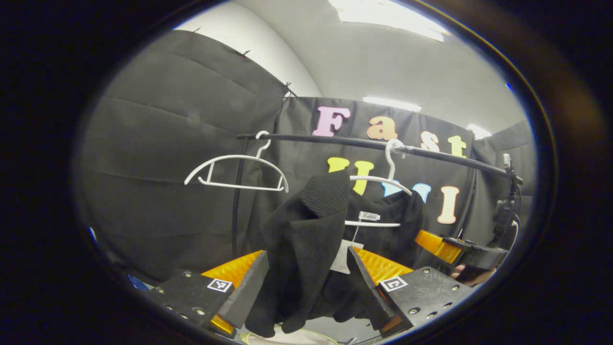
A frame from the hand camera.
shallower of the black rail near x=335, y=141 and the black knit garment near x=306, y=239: black knit garment
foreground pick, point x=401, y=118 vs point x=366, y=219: point x=366, y=219
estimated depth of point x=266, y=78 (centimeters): 109.8
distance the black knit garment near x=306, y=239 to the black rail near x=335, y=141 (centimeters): 26.4
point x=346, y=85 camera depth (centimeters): 246.5
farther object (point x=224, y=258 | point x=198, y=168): point x=224, y=258
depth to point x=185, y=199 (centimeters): 70.6
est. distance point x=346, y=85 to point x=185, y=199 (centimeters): 319.5
